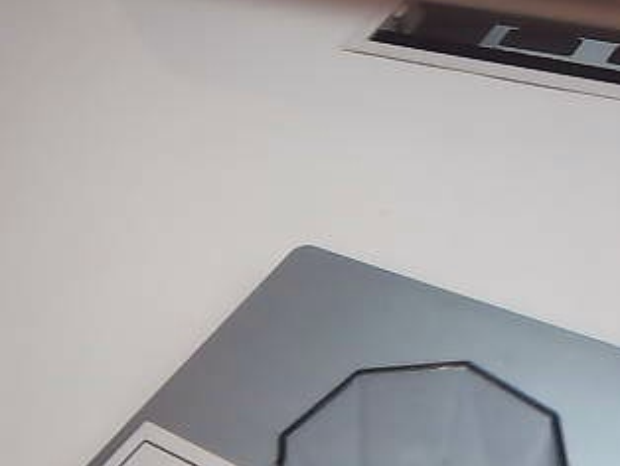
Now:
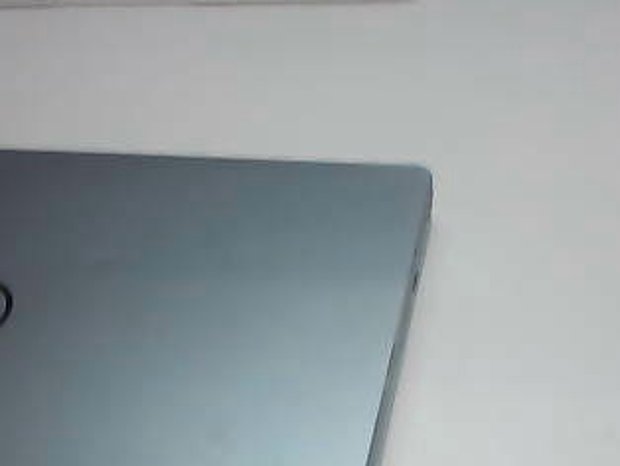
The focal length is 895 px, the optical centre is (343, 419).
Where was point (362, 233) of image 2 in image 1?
out of view
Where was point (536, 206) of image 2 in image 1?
out of view
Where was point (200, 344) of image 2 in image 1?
out of view
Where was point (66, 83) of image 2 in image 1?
[575, 209]
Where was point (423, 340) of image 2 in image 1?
out of view
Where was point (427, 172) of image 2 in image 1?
out of view
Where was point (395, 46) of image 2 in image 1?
out of view
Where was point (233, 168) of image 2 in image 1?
out of view
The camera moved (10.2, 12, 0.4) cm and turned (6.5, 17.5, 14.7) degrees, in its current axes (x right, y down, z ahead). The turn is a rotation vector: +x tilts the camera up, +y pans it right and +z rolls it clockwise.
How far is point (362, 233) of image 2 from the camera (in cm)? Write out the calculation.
Match in image 1: out of view, so can't triangulate
Estimated depth ≈ 34.7 cm
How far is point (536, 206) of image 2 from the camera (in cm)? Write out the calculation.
Match in image 1: out of view, so can't triangulate
Estimated depth ≈ 38.5 cm
